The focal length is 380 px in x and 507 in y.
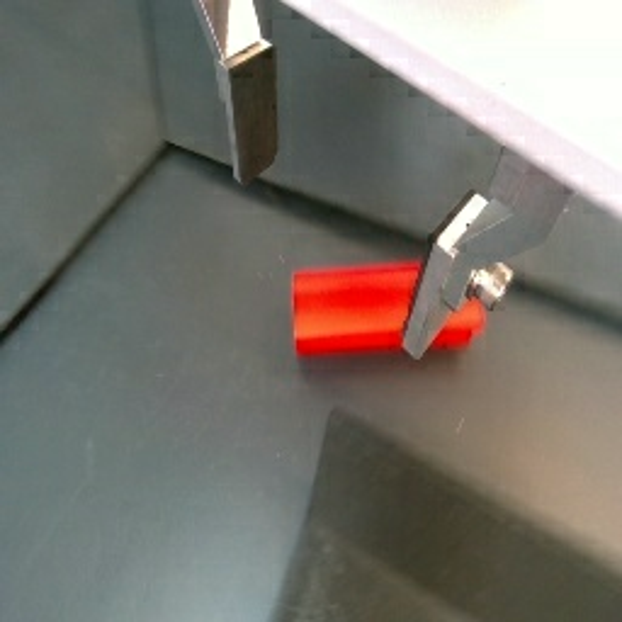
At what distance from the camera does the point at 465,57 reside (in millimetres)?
67

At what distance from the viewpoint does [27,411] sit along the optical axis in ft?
0.693

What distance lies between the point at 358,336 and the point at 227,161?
0.525ft

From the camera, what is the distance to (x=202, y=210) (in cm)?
28.2

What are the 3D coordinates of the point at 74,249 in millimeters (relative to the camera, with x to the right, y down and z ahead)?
(-159, -34, 262)

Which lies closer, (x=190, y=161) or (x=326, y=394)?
(x=326, y=394)

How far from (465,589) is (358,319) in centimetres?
10.1

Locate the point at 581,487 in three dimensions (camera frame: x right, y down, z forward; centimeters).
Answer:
(13.2, 6.2, 17.9)

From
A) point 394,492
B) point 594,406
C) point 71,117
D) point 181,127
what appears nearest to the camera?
point 394,492

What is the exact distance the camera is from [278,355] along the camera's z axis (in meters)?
0.222

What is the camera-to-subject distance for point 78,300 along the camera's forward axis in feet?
0.811

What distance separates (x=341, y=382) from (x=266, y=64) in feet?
0.421

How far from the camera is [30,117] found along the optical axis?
24.9cm

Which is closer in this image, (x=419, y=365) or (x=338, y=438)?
(x=338, y=438)

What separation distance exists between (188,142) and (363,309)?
18.9 centimetres

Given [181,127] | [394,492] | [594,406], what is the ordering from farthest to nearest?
[181,127], [594,406], [394,492]

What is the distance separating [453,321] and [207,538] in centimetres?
14.6

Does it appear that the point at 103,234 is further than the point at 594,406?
Yes

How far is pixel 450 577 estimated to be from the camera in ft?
0.498

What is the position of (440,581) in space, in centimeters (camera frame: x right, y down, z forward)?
(5.6, 8.2, 15.3)

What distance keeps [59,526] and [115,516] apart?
0.089 feet

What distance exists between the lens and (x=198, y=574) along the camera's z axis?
0.170 meters

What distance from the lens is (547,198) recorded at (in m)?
0.089
